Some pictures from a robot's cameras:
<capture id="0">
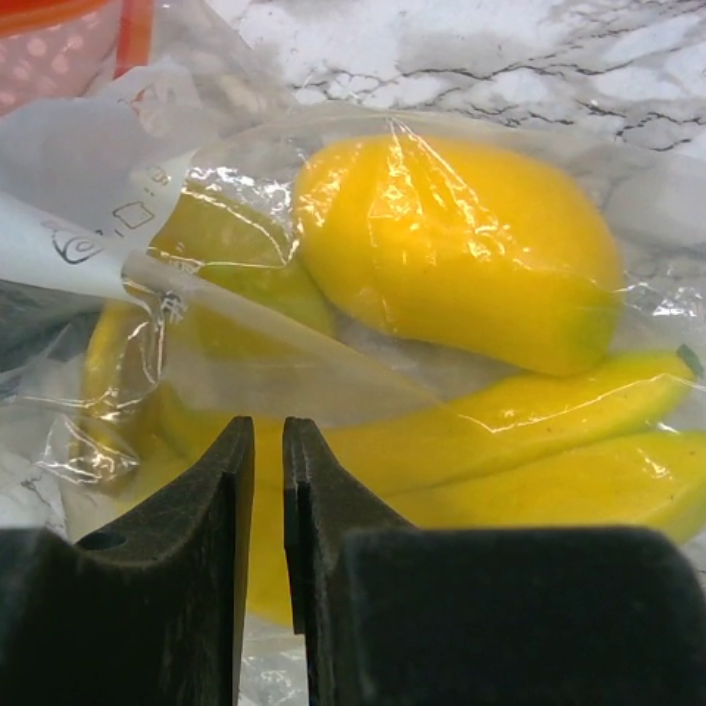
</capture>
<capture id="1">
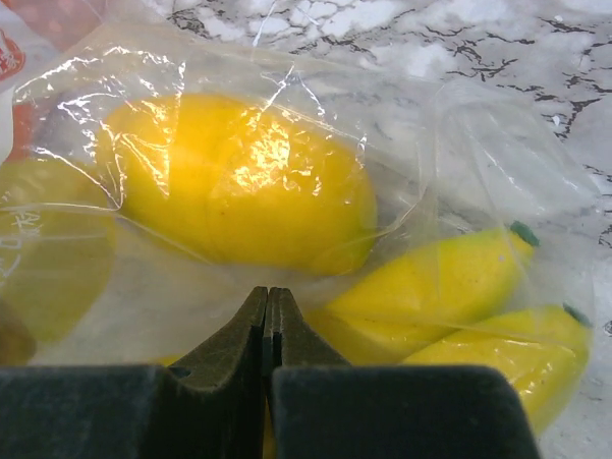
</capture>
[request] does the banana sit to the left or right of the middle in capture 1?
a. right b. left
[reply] a
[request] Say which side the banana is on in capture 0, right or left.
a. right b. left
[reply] a
